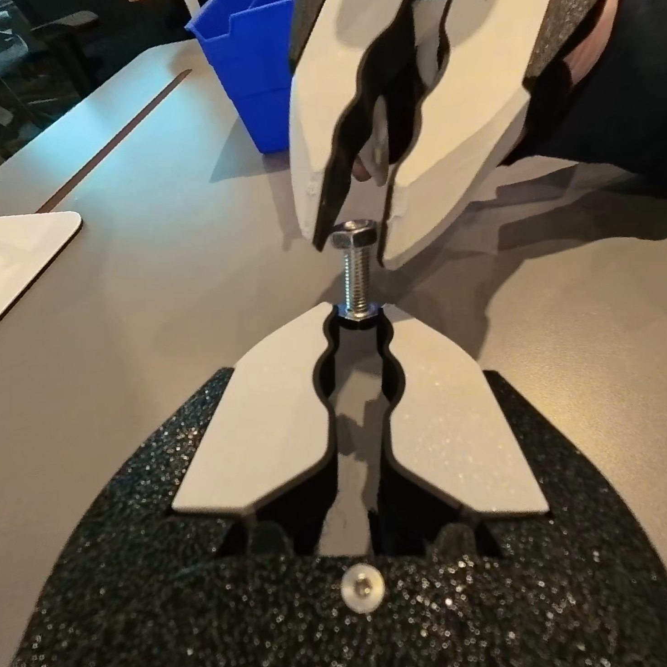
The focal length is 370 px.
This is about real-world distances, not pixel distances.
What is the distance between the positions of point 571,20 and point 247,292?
203 mm

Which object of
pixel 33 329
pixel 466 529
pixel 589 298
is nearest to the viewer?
pixel 466 529

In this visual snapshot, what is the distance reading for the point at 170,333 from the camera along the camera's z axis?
0.242 metres

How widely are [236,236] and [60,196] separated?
252mm

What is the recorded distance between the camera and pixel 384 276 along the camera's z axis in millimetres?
225

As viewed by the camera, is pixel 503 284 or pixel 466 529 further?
pixel 503 284

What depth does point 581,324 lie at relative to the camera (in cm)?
17.3

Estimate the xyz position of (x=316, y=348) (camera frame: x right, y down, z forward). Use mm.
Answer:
(-4, 4, 102)

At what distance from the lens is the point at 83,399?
0.227m

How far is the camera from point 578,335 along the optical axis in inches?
6.67

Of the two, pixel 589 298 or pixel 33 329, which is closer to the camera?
pixel 589 298

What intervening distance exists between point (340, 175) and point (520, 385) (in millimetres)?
123

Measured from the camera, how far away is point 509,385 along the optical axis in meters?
0.088

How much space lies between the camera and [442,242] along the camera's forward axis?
0.750ft

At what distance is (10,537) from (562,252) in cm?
31.9

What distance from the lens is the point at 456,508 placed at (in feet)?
0.205

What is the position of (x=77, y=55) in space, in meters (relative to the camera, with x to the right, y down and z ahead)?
(-0.645, -0.709, 0.978)

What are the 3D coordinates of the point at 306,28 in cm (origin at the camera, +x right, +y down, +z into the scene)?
(-0.8, -9.7, 11.7)

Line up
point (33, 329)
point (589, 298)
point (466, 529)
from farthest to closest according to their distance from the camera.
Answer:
point (33, 329), point (589, 298), point (466, 529)

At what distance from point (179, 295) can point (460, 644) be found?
25.7cm

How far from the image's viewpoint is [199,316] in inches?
9.62

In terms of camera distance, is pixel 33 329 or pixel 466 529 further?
pixel 33 329

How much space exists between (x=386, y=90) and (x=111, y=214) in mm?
318
